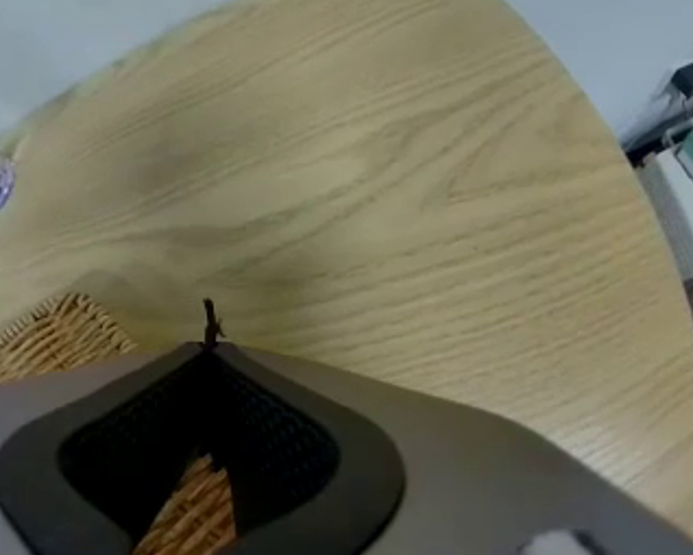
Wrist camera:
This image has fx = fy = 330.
**Question:** Depth of the point at (478, 260) from the viewer?
[A] 7.4 centimetres
[B] 47.6 centimetres
[C] 25.6 centimetres
[D] 13.8 centimetres
**Answer:** [D]

**Question:** what is distance of the point at (402, 31) to the camera
[A] 60.1 centimetres
[B] 38.2 centimetres
[C] 24.3 centimetres
[D] 15.4 centimetres
**Answer:** [D]

**Question:** How far back from the lens is the point at (434, 196)?
[A] 14.2 centimetres
[B] 33.6 centimetres
[C] 21.9 centimetres
[D] 9.3 centimetres
**Answer:** [A]

**Question:** How much distance separates the camera from the point at (323, 162)?
[A] 21.5 centimetres
[B] 31.2 centimetres
[C] 14.8 centimetres
**Answer:** [C]

**Question:** Is the point at (212, 279) more distant from the camera than 6 centimetres?
[A] No
[B] Yes
**Answer:** [B]

**Question:** Of the two, the point at (419, 218) and the point at (31, 125), which one is farther back?
[A] the point at (31, 125)
[B] the point at (419, 218)
**Answer:** [A]

